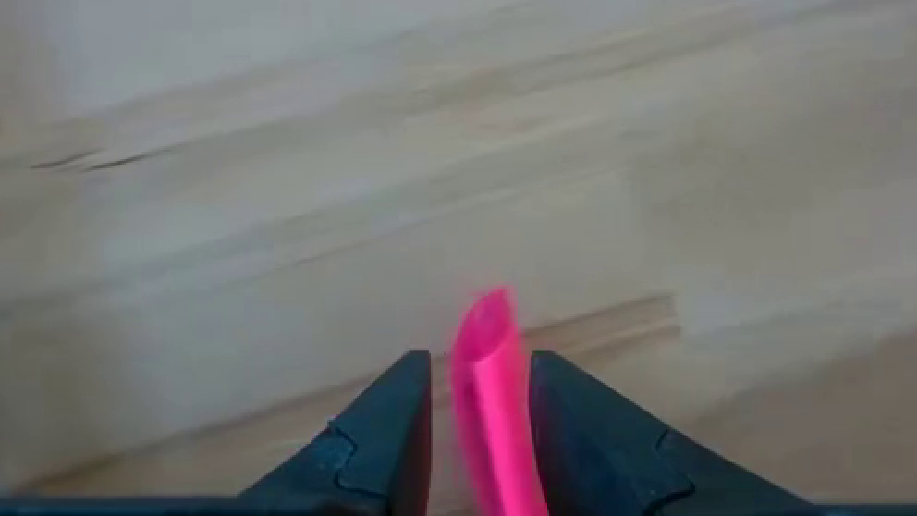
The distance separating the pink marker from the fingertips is 16 mm.
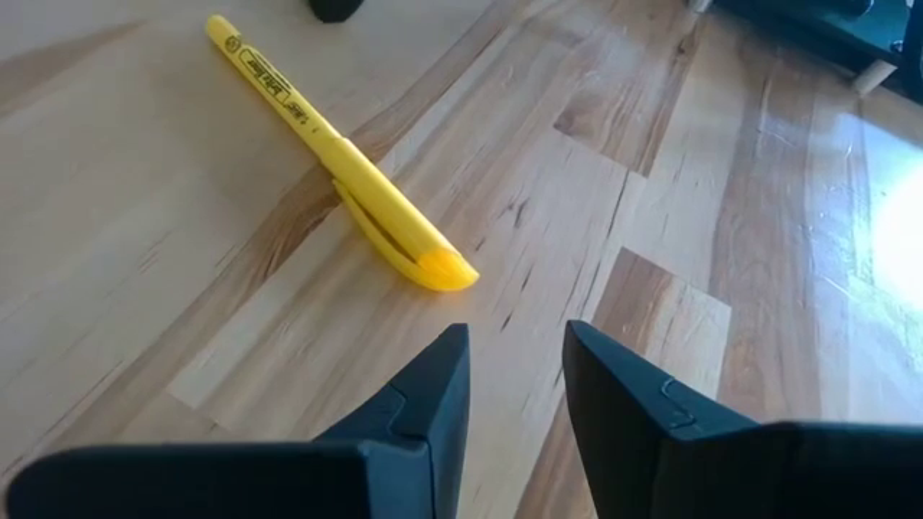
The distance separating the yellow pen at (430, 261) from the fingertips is 37 mm.
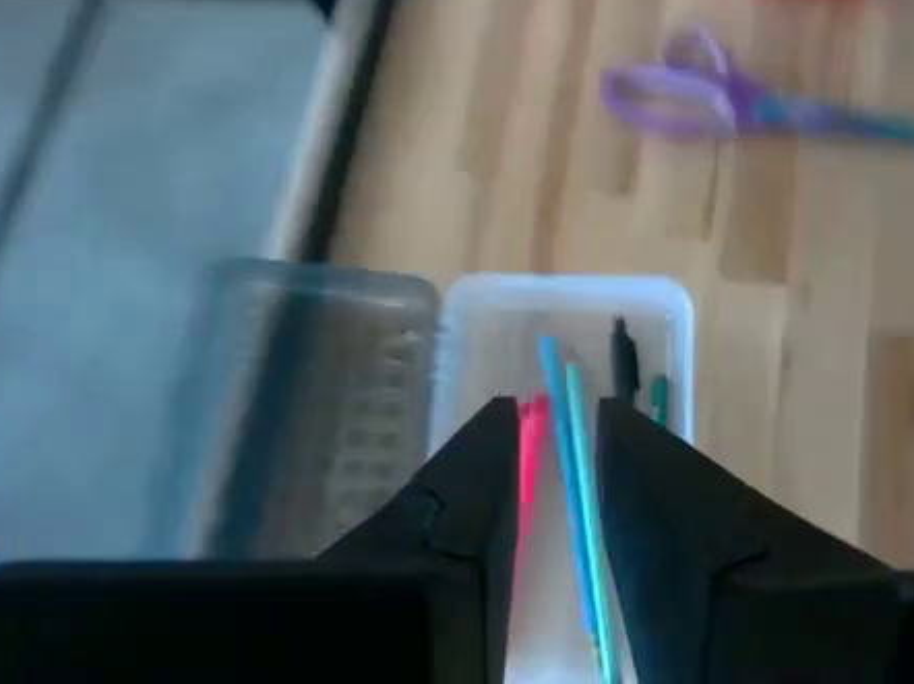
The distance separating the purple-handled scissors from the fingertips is 360 mm.
